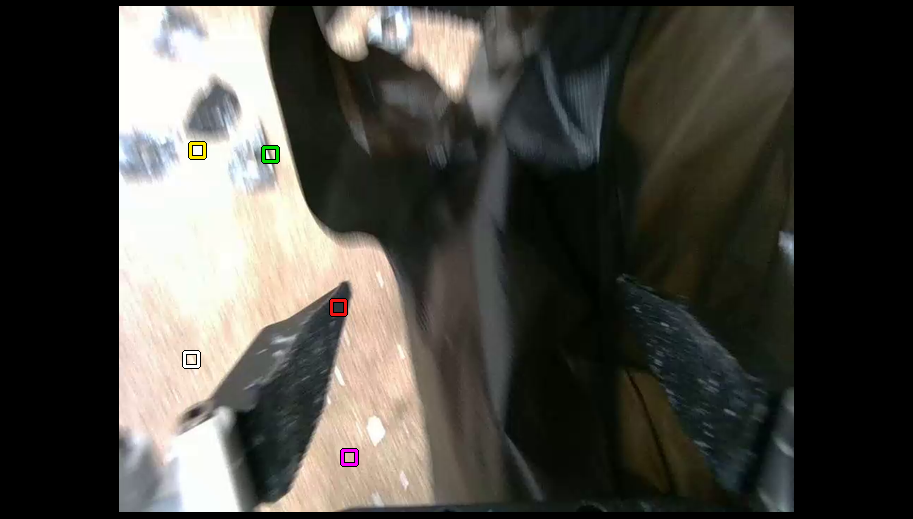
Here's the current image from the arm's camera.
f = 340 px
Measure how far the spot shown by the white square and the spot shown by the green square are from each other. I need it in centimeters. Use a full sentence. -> From the spot shown by the white square to the spot shown by the green square it is 17.7 cm.
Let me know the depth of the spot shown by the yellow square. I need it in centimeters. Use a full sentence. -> Relative to the camera, the spot shown by the yellow square sits at a depth of 37.2 cm.
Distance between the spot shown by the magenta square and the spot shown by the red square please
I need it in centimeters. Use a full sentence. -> The distance separating the spot shown by the magenta square and the spot shown by the red square is roughly 26.6 cm.
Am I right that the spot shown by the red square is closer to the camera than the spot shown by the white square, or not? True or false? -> True.
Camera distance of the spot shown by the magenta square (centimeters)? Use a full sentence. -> The distance between the camera and the spot shown by the magenta square comes out to 33.9 cm.
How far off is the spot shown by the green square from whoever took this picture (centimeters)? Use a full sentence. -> The spot shown by the green square is at a depth of 38.4 cm.
